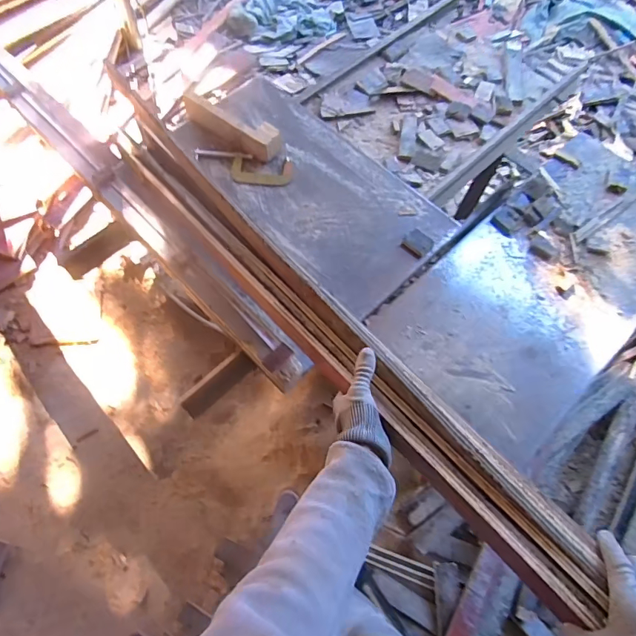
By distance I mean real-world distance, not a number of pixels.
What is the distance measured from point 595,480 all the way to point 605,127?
1.472 meters

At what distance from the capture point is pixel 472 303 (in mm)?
936

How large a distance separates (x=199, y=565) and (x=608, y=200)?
154.9 centimetres

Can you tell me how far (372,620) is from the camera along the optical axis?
0.681m

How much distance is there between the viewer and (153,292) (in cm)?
168.5

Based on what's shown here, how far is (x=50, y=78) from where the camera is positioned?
2.009 m

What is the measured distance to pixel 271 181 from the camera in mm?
1056

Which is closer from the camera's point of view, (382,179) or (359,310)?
(359,310)

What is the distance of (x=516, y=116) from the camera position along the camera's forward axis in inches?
49.79

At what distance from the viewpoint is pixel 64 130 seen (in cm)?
105.0

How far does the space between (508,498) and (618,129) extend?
2.037m

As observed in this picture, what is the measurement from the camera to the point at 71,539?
4.387 ft

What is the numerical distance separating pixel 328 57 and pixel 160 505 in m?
2.263

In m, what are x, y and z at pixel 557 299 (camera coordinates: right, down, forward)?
(0.513, -0.037, 0.963)

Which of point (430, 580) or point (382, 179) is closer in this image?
point (382, 179)

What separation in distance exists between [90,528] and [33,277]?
1.008 m

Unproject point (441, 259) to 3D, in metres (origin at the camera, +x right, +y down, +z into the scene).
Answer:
(0.273, -0.128, 0.990)

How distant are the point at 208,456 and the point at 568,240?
4.000 ft

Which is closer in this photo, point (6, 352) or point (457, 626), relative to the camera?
point (457, 626)

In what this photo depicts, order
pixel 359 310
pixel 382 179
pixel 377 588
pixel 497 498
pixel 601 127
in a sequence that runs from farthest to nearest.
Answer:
pixel 601 127 > pixel 377 588 > pixel 382 179 > pixel 359 310 > pixel 497 498

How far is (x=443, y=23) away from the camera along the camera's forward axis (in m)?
1.474

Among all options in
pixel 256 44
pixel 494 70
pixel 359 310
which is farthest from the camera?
pixel 256 44

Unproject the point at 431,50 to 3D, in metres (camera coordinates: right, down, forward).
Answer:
(0.333, -0.794, 1.350)
